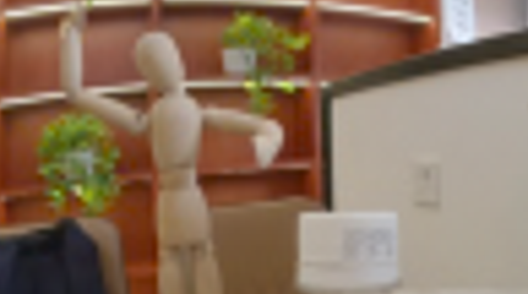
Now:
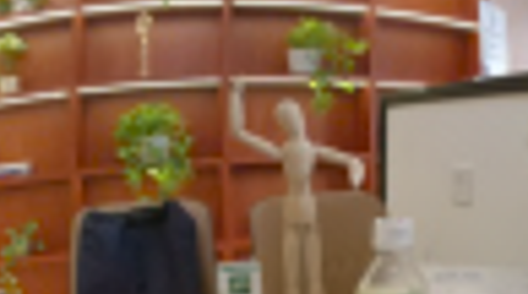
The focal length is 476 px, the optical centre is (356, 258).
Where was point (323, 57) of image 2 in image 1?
[260, 55]
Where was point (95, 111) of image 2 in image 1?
[18, 125]
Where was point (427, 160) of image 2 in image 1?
[381, 156]
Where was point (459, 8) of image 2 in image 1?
[408, 0]
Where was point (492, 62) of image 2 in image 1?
[459, 31]
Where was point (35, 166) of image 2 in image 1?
out of view
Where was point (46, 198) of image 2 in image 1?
out of view
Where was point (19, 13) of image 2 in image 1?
out of view
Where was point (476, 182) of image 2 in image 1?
[445, 178]
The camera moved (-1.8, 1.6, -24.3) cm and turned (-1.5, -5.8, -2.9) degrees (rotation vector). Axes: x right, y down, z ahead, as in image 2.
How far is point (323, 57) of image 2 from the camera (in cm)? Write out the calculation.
In image 1: (260, 55)
Lens distortion: too large to triangulate
Estimated depth: about 231.3 cm
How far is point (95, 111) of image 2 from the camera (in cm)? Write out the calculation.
In image 1: (18, 125)
Lens distortion: too large to triangulate
Estimated depth: about 217.3 cm
